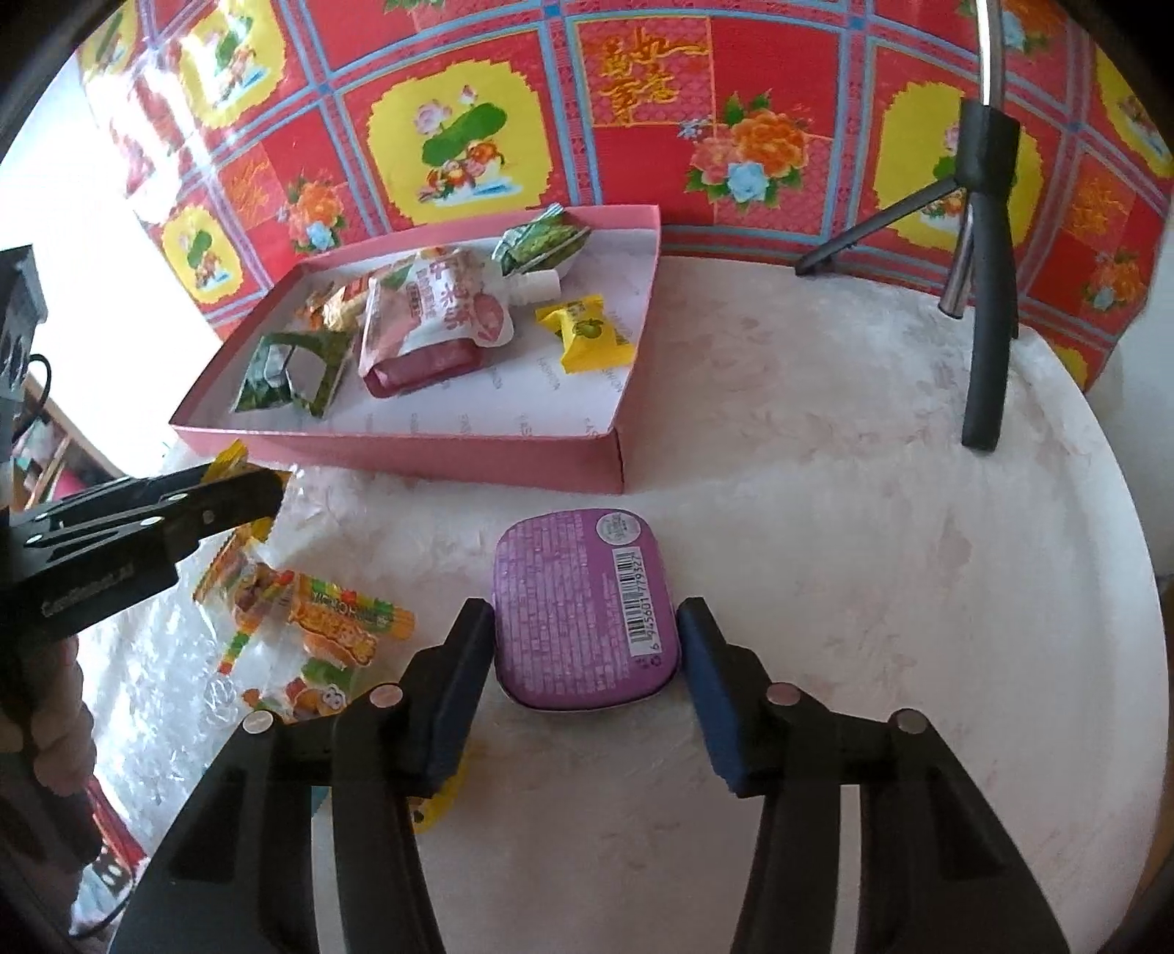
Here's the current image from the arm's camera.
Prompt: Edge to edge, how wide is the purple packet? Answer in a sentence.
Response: It's about 45 mm across.

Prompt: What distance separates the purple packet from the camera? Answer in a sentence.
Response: I'd say 114 mm.

